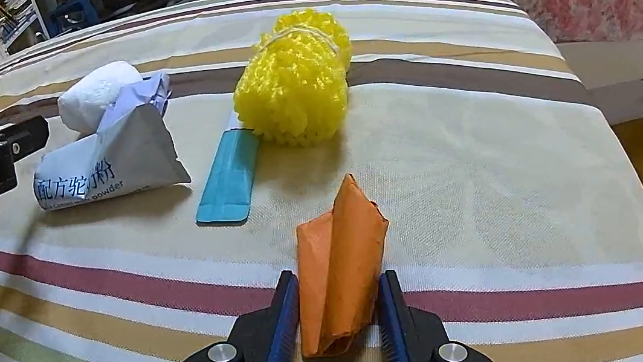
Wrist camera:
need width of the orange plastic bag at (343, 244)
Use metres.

0.026

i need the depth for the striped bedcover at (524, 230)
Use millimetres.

140

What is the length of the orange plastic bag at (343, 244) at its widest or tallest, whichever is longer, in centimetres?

5.3

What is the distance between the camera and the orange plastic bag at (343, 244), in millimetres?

111

